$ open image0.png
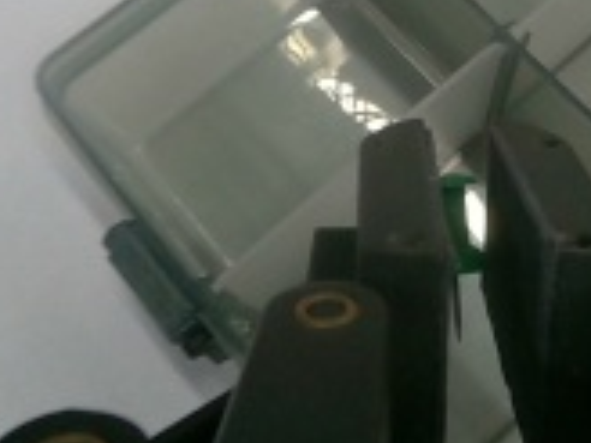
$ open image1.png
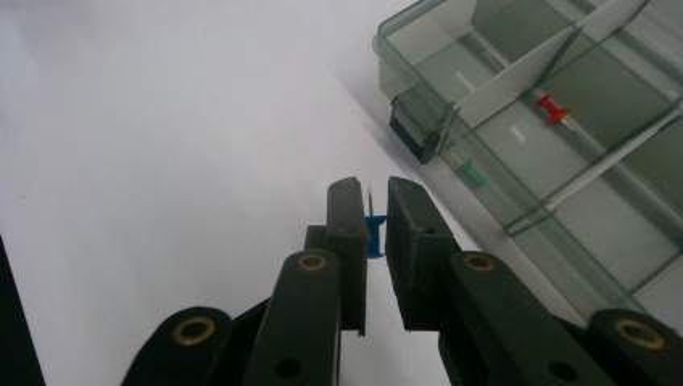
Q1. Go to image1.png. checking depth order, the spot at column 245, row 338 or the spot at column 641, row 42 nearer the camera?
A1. The spot at column 245, row 338

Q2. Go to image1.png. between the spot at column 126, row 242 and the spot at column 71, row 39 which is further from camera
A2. The spot at column 71, row 39

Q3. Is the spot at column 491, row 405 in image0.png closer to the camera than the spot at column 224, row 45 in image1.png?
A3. Yes

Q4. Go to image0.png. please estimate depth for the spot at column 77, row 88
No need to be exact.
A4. Approx. 138 mm

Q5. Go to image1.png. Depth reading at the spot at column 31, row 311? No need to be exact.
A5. Approx. 160 mm

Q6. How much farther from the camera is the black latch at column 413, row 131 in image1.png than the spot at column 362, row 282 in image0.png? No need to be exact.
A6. 74 mm

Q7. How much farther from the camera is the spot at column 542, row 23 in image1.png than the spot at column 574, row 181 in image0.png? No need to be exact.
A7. 70 mm

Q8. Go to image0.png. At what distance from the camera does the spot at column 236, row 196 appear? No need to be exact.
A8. Approx. 165 mm

